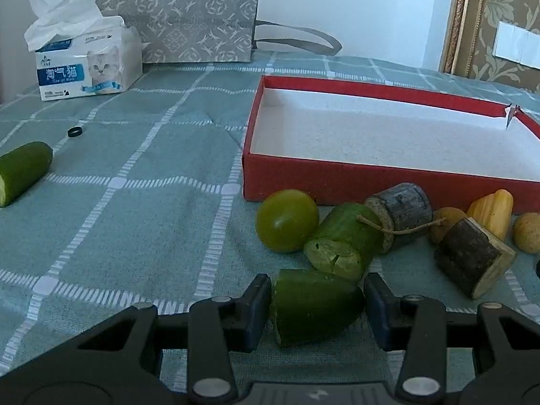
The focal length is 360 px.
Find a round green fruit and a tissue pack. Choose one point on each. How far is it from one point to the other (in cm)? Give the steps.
Round green fruit: at (287, 216), depth ≈ 18.3 cm
Tissue pack: at (91, 63), depth ≈ 35.4 cm
Gap in the image plane ≈ 31.7 cm
Depth gap = 35.4 - 18.3 = 17.1 cm
Total distance = √(gap in the image plane² + depth gap²) = √(31.7² + 17.1²) = 36.0 cm
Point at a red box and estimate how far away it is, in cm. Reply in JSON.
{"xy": [338, 141], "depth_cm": 32.5}
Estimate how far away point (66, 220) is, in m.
0.193
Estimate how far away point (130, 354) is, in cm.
6.7
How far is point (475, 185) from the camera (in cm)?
23.1
